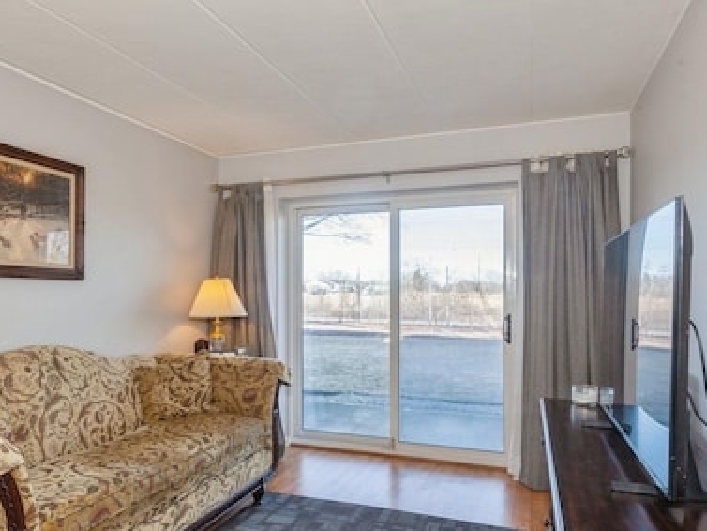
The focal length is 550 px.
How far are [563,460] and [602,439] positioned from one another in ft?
1.16

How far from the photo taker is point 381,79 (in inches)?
121

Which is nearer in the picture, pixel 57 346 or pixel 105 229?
pixel 57 346

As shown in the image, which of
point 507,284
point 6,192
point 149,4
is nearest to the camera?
point 149,4

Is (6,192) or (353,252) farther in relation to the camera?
(353,252)

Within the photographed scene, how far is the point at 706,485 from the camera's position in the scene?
1.59m

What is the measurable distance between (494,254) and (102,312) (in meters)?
2.76

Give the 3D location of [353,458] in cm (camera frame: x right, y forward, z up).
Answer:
(-1, 420, -151)

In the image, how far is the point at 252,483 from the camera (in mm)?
3105

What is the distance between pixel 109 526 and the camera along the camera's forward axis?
1.96 meters

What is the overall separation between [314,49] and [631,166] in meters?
2.23

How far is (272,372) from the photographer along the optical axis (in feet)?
10.8

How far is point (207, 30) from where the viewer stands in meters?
2.45

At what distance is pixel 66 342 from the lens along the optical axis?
3.02m

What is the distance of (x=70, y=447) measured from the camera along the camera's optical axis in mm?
2533

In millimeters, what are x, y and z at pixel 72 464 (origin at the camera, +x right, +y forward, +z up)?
(-1249, 2278, -881)

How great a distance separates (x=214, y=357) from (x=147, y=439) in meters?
0.85

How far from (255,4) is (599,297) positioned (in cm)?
270

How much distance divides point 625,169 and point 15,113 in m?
3.63

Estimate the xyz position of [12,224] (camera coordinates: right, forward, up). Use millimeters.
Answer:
(-1783, 2711, 214)

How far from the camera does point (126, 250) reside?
3.53m

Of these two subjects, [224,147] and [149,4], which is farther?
[224,147]

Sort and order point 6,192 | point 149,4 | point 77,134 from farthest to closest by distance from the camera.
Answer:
point 77,134 → point 6,192 → point 149,4
